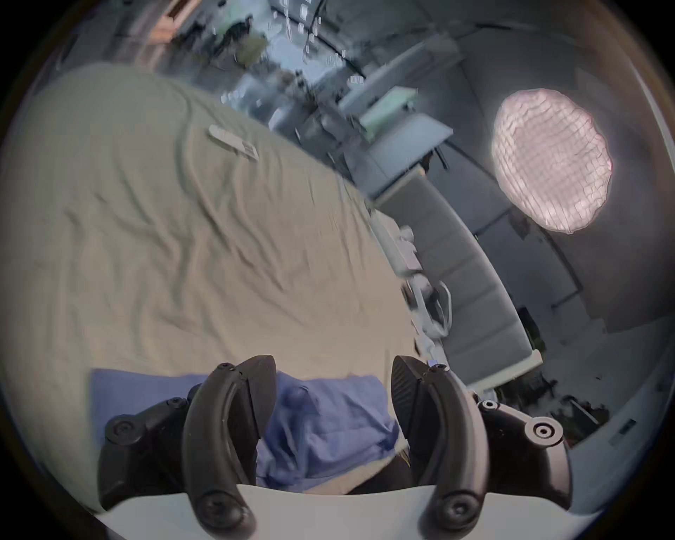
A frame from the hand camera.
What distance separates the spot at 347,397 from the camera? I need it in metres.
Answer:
Approximately 0.263 metres
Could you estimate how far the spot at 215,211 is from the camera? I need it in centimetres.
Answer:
Approximately 31.0 centimetres
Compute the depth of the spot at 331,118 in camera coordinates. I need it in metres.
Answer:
Approximately 2.462 metres
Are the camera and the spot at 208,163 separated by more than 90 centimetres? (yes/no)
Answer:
No
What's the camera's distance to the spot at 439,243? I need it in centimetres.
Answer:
Approximately 87.8 centimetres
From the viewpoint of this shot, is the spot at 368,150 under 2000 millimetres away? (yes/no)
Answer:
No
